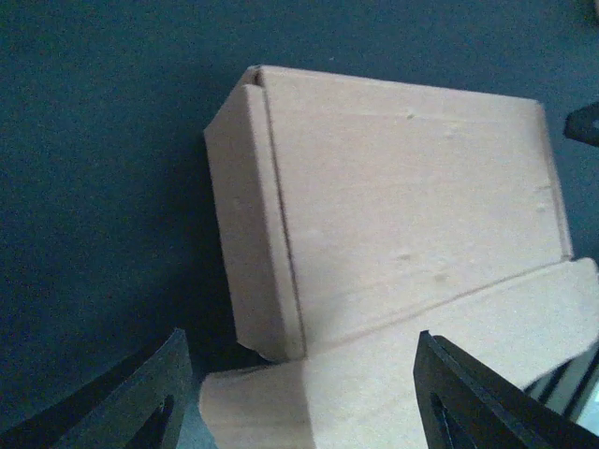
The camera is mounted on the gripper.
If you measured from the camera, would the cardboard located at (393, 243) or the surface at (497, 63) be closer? the cardboard located at (393, 243)
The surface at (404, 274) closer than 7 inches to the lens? yes
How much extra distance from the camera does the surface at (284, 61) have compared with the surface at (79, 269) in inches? 2.1 inches
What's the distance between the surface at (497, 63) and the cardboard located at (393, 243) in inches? 9.1 inches
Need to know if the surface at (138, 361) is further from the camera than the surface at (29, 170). no
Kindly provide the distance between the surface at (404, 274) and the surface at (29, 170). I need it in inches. 5.4 inches
